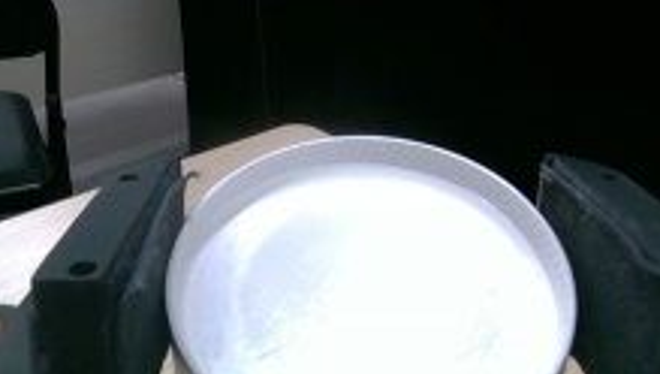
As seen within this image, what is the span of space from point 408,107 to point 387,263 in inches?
49.27

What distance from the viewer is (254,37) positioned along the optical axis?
152.8cm

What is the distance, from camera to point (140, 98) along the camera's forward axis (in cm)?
181.1

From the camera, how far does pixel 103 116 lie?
1.699m

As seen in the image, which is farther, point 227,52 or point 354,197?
point 227,52

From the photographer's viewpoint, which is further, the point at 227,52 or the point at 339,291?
the point at 227,52

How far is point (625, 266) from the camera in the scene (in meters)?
0.082

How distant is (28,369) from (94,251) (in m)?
0.017

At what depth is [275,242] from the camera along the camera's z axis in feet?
0.304

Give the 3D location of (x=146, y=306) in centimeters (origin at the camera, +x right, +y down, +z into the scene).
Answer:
(-2.3, 1.5, 8.1)

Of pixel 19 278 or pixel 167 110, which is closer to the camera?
pixel 19 278

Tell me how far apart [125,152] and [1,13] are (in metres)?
0.745

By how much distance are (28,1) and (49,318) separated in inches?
34.99

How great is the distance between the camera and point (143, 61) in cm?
175.0

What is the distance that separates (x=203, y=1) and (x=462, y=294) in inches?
55.97

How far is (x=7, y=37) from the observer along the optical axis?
2.840 feet

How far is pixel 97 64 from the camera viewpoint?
1.655 m

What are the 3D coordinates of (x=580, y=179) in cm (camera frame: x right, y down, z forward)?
(3.6, -0.1, 9.6)

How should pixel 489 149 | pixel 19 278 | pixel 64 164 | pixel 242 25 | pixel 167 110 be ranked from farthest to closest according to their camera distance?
pixel 167 110
pixel 242 25
pixel 489 149
pixel 64 164
pixel 19 278

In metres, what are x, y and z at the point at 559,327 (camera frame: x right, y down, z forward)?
(0.029, 0.018, 0.084)

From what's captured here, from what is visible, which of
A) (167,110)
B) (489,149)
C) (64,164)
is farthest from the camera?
(167,110)

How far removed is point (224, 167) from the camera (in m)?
0.562
